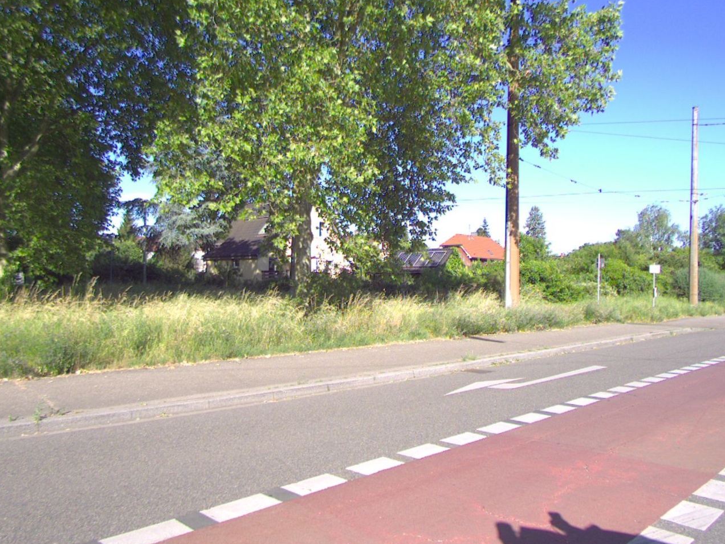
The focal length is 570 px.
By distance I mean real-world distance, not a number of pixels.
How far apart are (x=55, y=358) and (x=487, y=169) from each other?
12.9 meters

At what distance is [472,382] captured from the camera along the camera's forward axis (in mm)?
9051

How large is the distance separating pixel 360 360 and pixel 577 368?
396cm

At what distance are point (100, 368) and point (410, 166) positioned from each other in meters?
12.3

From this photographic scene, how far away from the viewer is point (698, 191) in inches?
1245

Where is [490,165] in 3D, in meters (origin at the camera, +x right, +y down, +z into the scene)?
(3.65, -2.96, 17.02)

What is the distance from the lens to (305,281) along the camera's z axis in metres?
16.1

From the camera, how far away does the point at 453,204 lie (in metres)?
17.5

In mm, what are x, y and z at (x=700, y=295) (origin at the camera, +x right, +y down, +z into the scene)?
(17311, 1175, 31427)

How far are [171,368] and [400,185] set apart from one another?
13.4 m

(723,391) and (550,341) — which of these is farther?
(550,341)

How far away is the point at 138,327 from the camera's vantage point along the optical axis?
30.2 feet

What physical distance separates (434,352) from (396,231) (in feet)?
28.9

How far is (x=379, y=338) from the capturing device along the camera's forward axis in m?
12.8

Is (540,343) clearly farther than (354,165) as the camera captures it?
Yes

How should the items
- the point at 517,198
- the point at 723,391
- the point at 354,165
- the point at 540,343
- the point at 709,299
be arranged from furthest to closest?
the point at 709,299 > the point at 517,198 > the point at 540,343 > the point at 354,165 > the point at 723,391

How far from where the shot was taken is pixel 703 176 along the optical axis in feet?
104

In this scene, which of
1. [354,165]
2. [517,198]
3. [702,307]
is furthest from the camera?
[702,307]

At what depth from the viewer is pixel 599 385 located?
8.94 meters

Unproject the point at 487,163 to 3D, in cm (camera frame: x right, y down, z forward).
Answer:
(355, -301, 1703)

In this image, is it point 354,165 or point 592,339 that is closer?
point 354,165

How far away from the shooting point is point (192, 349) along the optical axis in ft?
31.3

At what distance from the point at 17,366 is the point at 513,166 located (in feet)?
45.8
